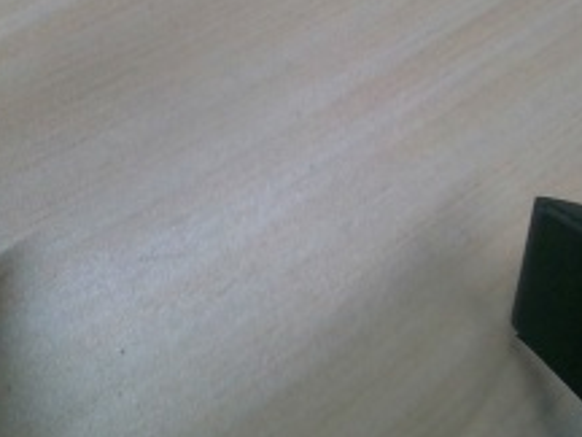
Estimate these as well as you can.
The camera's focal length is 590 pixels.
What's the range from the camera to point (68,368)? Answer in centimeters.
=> approximately 9.8 centimeters
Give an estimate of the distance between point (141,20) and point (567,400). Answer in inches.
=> approximately 4.3 inches
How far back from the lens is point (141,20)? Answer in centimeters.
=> approximately 12.6 centimeters
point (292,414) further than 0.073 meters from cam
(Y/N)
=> Y
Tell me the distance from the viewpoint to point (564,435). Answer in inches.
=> approximately 4.3 inches
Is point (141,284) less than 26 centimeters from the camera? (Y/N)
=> Y
